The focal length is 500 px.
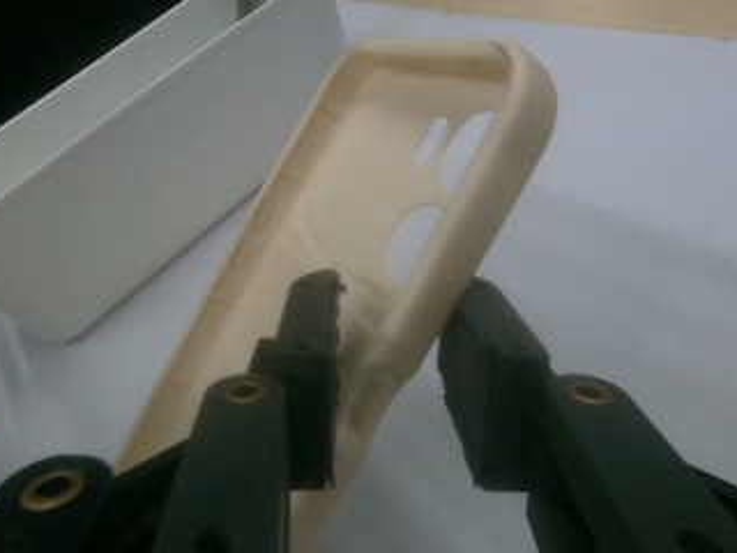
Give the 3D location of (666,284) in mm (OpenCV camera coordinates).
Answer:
(116, 3, 199)

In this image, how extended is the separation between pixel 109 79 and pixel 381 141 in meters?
0.25

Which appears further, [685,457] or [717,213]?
[717,213]

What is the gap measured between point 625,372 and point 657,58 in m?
0.20

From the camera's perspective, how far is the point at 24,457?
248 mm

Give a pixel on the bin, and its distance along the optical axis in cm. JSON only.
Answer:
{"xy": [120, 162], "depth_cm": 25.6}

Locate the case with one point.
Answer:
(399, 220)

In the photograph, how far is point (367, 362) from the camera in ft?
0.30

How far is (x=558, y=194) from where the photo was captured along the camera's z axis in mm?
244

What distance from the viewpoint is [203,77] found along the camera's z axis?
0.26 meters

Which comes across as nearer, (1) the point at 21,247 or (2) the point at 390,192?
(2) the point at 390,192

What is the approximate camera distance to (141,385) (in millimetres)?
253

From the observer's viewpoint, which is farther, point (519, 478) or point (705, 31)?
point (705, 31)

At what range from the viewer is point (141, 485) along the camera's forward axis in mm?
63

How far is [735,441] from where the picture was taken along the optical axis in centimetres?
16.0

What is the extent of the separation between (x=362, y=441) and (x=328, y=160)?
119 millimetres

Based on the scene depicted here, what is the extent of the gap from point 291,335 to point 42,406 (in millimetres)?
256

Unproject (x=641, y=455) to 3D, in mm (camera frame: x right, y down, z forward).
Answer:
(32, 21, 60)

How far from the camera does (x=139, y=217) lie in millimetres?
278
